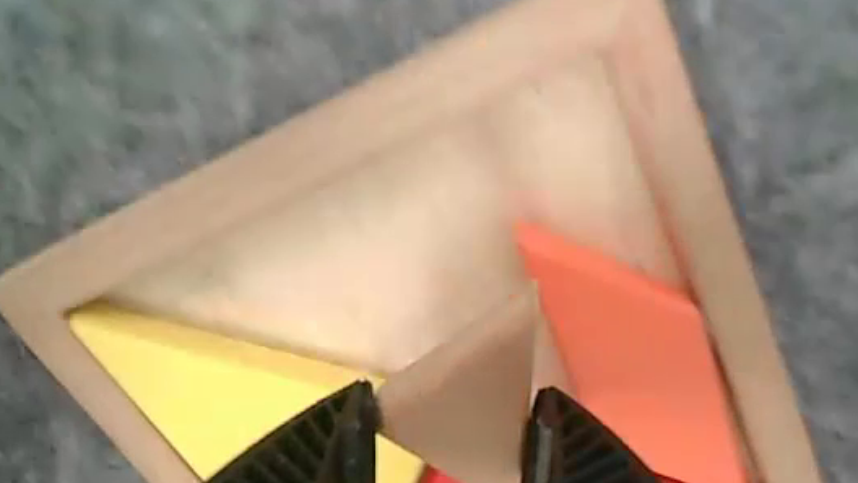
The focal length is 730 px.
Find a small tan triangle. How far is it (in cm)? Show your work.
Location: (455, 407)
Endpoints: (381, 389), (528, 402)
Size in pixels = √((528 - 381)² + (402 - 389)²) = 148 px
Physical size ≈ 2.5 cm
Depth = focal length × physical size / size in pixels = 730 × 2.5 / 148 = 12.3 cm
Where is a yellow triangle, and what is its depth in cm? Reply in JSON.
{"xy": [216, 392], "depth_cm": 13.7}
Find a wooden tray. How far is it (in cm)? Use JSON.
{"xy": [346, 238], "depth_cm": 13.0}
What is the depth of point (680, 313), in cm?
12.9
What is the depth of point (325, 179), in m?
0.119
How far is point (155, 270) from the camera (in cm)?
13.2
